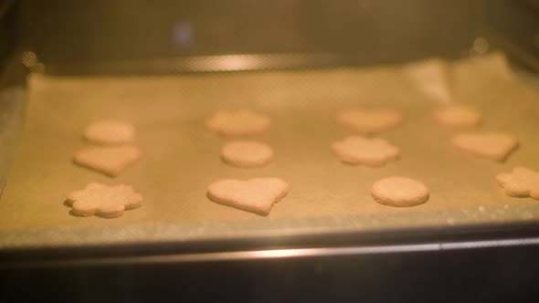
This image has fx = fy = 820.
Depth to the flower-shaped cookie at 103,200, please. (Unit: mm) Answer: 601 millimetres
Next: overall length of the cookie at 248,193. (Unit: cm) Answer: 6 centimetres
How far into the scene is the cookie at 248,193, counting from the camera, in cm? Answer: 61 centimetres
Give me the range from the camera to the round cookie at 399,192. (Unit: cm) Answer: 62 centimetres
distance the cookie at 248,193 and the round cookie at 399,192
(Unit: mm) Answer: 115 millimetres
